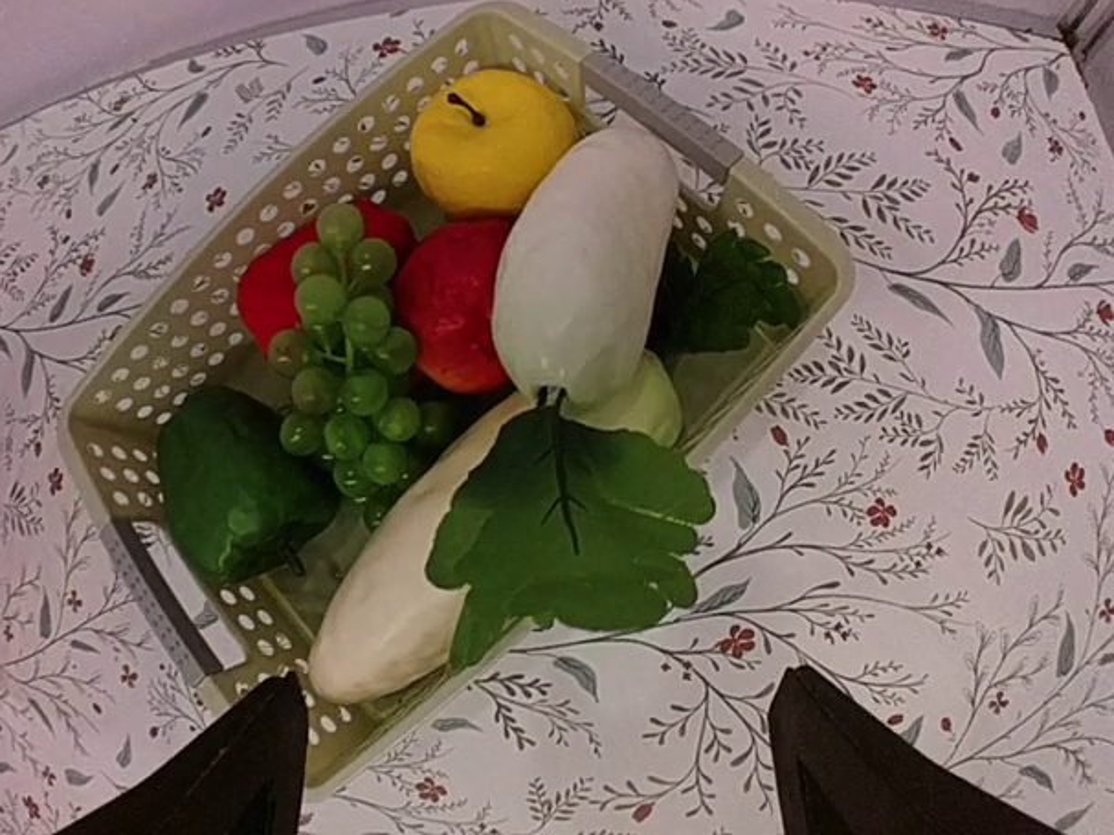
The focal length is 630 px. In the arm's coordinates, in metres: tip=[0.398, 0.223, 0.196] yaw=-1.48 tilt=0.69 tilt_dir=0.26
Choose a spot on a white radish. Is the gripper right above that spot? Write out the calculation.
White radish: at (586, 246)
Where the gripper would land: (592, 603)
Error right in the image ≈ 0.008 m
Error up in the image ≈ 0.119 m
Image right, in the arm's axes = (cos(yaw), sin(yaw)) = (cos(-1.48), sin(-1.48)) = (0.091, -0.996)
Image up, in the arm's axes = (-sin(yaw), cos(yaw)) = (0.996, 0.091)
Move = error right × image right + error up × image up = 0.008 × (0.091, -0.996) + 0.119 × (0.996, 0.091) = (0.119, 0.003) m
Target = tip + move = (0.398, 0.223) + (0.119, 0.003) = (0.517, 0.226) m
Distance to move = √(0.119² + 0.003²) = 0.119 m
Lined up (within 0.02 m)? 0.119 ≥ 0.02, so no
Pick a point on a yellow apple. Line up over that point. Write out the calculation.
Yellow apple: at (492, 133)
Where the gripper would land: (592, 603)
Error right in the image ≈ -0.029 m
Error up in the image ≈ 0.194 m
Image right, in the arm's axes = (cos(yaw), sin(yaw)) = (cos(-1.48), sin(-1.48)) = (0.091, -0.996)
Image up, in the arm's axes = (-sin(yaw), cos(yaw)) = (0.996, 0.091)
Move = error right × image right + error up × image up = -0.029 × (0.091, -0.996) + 0.194 × (0.996, 0.091) = (0.191, 0.047) m
Target = tip + move = (0.398, 0.223) + (0.191, 0.047) = (0.589, 0.270) m
Distance to move = √(0.191² + 0.047²) = 0.197 m
Lined up before moving (within 0.02 m)? 0.197 ≥ 0.02, so no
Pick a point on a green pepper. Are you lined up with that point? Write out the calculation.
Green pepper: at (246, 503)
Where the gripper would land: (592, 603)
Error right in the image ≈ -0.131 m
Error up in the image ≈ 0.042 m
Image right, in the arm's axes = (cos(yaw), sin(yaw)) = (cos(-1.48), sin(-1.48)) = (0.091, -0.996)
Image up, in the arm's axes = (-sin(yaw), cos(yaw)) = (0.996, 0.091)
Move = error right × image right + error up × image up = -0.131 × (0.091, -0.996) + 0.042 × (0.996, 0.091) = (0.030, 0.134) m
Target = tip + move = (0.398, 0.223) + (0.030, 0.134) = (0.428, 0.357) m
Distance to move = √(0.030² + 0.134²) = 0.137 m
Lined up (within 0.02 m)? 0.137 ≥ 0.02, so no
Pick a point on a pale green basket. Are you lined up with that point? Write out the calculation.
Pale green basket: at (186, 340)
Where the gripper would land: (592, 603)
Error right in the image ≈ -0.186 m
Error up in the image ≈ 0.120 m
Image right, in the arm's axes = (cos(yaw), sin(yaw)) = (cos(-1.48), sin(-1.48)) = (0.091, -0.996)
Image up, in the arm's axes = (-sin(yaw), cos(yaw)) = (0.996, 0.091)
Move = error right × image right + error up × image up = -0.186 × (0.091, -0.996) + 0.120 × (0.996, 0.091) = (0.103, 0.196) m
Target = tip + move = (0.398, 0.223) + (0.103, 0.196) = (0.501, 0.419) m
Distance to move = √(0.103² + 0.196²) = 0.221 m
Lined up (within 0.02 m)? 0.221 ≥ 0.02, so no
